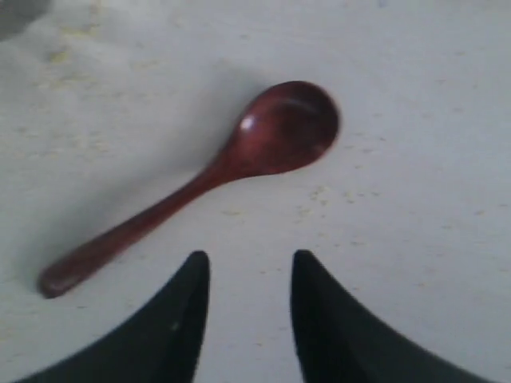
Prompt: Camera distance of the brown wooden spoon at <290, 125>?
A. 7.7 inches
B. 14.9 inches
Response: A.

